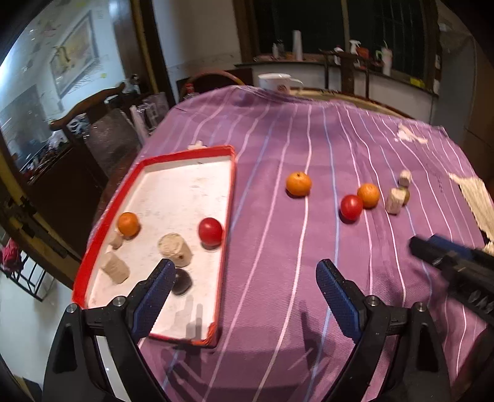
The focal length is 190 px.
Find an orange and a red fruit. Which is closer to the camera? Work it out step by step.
Orange: at (299, 183), depth ≈ 24.5 cm
Red fruit: at (210, 231), depth ≈ 20.3 cm
Depths: 20.3 < 24.5
Closer: red fruit
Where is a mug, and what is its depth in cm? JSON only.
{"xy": [275, 81], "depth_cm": 47.3}
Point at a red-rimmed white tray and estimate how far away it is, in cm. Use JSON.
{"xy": [170, 191], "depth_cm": 30.0}
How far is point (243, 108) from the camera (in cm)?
50.7
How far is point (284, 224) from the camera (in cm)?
22.9
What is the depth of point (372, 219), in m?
0.213
